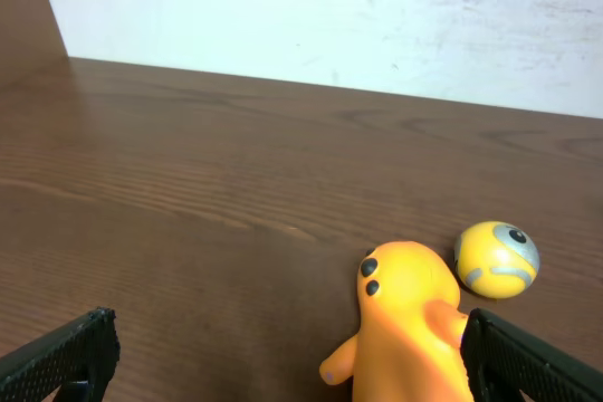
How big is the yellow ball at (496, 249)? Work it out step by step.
True span ~ 5.6 cm
Opposite edges: (494, 221), (500, 297)
Span in the image = sqrt((500 - 494)**2 + (297 - 221)**2) = 76 px
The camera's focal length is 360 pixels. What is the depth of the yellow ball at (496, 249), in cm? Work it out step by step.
Distance = focal length * true span / span in the image = 360 * 5.6 / 76 = 26.5 cm
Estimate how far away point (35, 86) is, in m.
0.565
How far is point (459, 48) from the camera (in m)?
0.519
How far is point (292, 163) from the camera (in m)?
0.421
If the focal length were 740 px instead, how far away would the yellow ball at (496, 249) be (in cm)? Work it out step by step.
Distance = focal length * true span / span in the image = 740 * 5.6 / 76 = 54.5 cm
